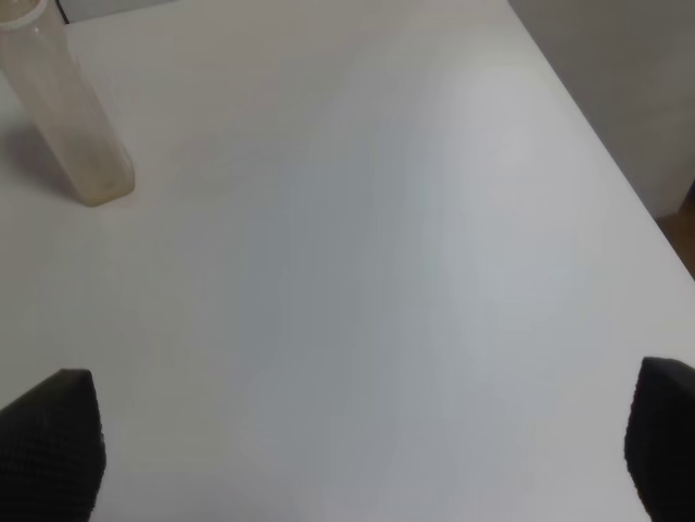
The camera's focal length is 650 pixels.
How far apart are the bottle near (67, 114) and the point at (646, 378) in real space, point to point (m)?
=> Close to 0.409 m.
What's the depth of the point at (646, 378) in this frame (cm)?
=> Approximately 11.6 cm.
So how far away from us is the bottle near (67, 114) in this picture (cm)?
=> About 43.0 cm from the camera.
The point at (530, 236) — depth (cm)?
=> Maybe 43.0 cm.
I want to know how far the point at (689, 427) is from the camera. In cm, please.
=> Depth: 10.4 cm.
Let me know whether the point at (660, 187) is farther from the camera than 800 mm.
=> yes
